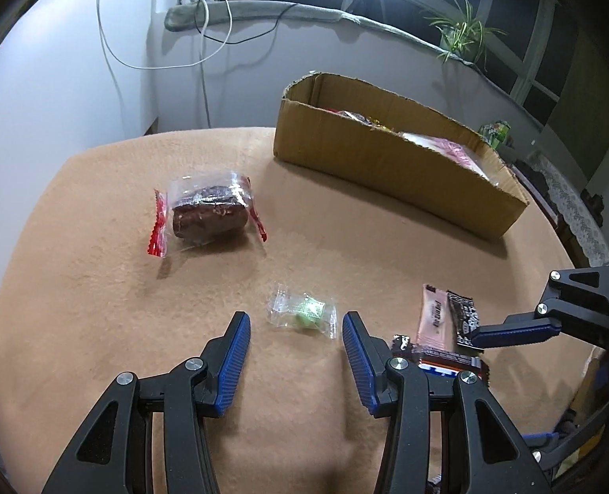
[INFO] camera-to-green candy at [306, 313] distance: 12.7 centimetres
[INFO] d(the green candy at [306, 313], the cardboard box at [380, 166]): 13.4 centimetres
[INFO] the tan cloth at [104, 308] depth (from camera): 10.6 centimetres
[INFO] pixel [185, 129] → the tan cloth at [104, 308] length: 65.0 centimetres
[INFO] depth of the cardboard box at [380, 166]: 18.7 centimetres
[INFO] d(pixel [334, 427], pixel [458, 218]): 20.8 centimetres
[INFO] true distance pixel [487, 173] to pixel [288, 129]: 26.2 centimetres
